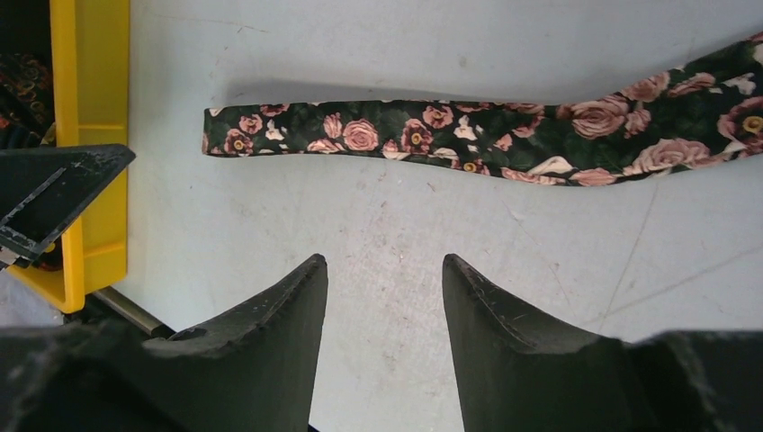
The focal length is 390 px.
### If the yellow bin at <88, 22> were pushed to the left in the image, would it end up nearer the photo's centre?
no

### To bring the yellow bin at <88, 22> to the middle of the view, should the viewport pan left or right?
left

